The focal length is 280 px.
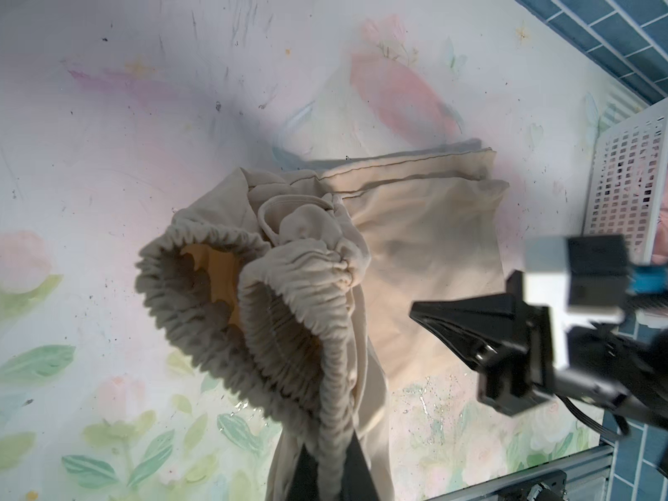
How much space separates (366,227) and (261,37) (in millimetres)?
210

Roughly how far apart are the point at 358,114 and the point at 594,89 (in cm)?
52.5

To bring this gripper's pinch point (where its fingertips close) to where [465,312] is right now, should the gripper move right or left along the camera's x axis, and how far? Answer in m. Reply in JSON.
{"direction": "right", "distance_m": 0.108}

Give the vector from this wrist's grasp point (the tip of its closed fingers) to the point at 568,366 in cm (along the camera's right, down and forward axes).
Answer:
(17.1, 2.1, 11.1)

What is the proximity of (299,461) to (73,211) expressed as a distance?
0.901 feet

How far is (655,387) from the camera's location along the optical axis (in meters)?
0.169

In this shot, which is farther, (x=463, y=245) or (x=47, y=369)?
(x=463, y=245)

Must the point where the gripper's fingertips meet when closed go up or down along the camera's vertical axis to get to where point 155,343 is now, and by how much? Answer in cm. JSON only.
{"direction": "down", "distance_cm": 2.5}

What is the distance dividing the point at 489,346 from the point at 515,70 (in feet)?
1.443

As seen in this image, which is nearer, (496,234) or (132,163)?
(132,163)

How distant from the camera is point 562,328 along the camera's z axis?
0.592ft

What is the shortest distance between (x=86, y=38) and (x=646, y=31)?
2.534 feet

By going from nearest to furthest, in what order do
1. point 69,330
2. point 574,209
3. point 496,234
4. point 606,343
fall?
point 606,343 → point 69,330 → point 496,234 → point 574,209

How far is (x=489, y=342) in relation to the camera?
213 millimetres

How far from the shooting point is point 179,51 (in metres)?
0.262

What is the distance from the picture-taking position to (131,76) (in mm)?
247

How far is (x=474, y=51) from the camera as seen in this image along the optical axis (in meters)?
0.422

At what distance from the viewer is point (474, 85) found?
1.394ft

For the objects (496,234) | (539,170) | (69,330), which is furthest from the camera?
(539,170)

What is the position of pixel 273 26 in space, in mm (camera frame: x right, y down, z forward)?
(-61, -208, 298)

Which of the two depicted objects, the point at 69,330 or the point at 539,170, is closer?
the point at 69,330

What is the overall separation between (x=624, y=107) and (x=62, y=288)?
95.6cm

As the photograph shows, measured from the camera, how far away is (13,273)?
0.215 meters

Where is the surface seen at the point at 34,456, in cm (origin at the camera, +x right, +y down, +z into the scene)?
(-25.4, 16.2, 22.0)

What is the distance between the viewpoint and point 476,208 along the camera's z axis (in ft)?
1.389

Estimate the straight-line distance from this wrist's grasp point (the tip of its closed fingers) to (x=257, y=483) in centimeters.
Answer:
29.9

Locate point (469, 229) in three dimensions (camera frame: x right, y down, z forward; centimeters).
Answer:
(20.0, -2.6, 42.2)
